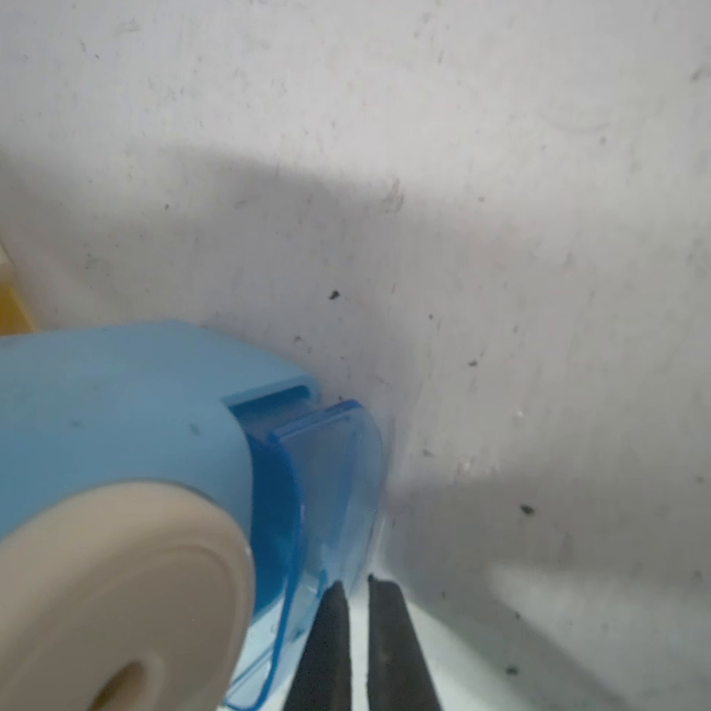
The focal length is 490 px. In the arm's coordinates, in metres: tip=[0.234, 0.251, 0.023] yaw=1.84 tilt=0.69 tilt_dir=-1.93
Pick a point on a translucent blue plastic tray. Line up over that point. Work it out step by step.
Translucent blue plastic tray: pixel (333, 476)
Going straight down, the gripper lands at: (365, 571)
Gap right in the image ≈ -0.003 m
Gap up in the image ≈ 0.022 m
Image right, in the arm's axes = (cos(yaw), sin(yaw)) = (cos(1.84), sin(1.84)) = (-0.266, 0.964)
Image up, in the arm's axes = (-sin(yaw), cos(yaw)) = (-0.964, -0.266)
Move = gap right × image right + gap up × image up = -0.003 × (-0.266, 0.964) + 0.022 × (-0.964, -0.266) = (-0.020, -0.009) m
Goal = tip + move = (0.234, 0.251) + (-0.020, -0.009) = (0.214, 0.242) m
Distance to move = √((-0.020)² + (-0.009)²) = 0.022 m
Lined up to begin with (within 0.02 m)? 0.022 ≥ 0.02, so no
